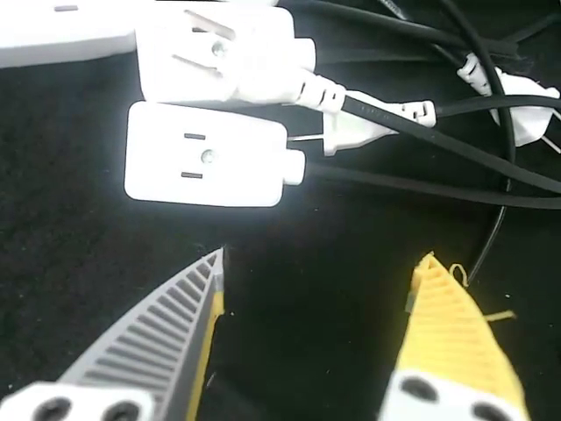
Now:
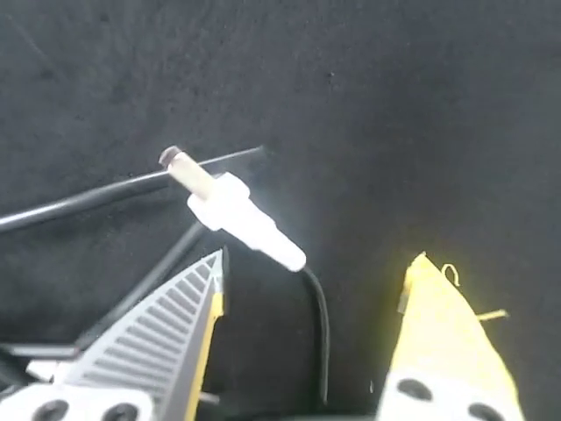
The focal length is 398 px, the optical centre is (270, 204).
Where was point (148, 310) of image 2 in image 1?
on the gripper
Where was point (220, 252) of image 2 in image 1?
moved
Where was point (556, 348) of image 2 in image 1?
out of view
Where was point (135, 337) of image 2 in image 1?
on the gripper
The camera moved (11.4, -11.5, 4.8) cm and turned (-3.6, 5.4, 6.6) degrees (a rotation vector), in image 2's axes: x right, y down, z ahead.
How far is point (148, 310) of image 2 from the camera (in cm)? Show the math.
Same point in image 1: it moves with the camera, so can't triangulate
Depth ≈ 9.5 cm
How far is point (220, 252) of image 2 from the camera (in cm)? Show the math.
Same point in image 1: it moved, so can't triangulate
Depth ≈ 11.7 cm
